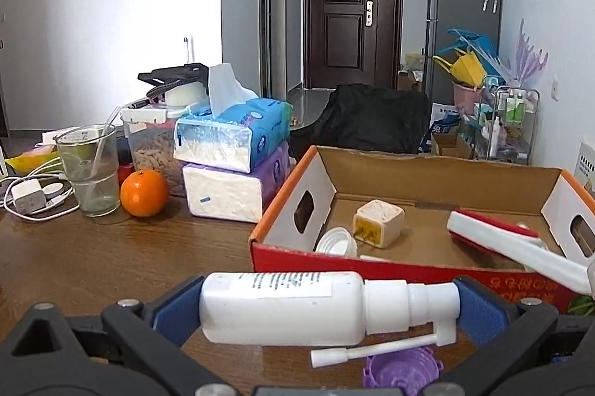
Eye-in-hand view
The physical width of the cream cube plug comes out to 2 inches.
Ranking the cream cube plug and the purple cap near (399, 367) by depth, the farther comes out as the cream cube plug.
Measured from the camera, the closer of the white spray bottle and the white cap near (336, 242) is the white spray bottle.
